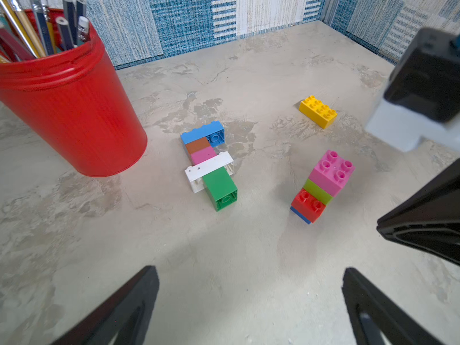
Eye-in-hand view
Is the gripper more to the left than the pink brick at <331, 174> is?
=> Yes
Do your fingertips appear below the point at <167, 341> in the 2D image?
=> No.
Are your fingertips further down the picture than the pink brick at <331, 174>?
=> Yes.
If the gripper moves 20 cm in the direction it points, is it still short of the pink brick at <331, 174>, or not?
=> No
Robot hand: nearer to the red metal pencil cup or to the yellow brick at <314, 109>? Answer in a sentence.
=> If you compare the red metal pencil cup and the yellow brick at <314, 109>, the one nearest the gripper jaws is the red metal pencil cup.
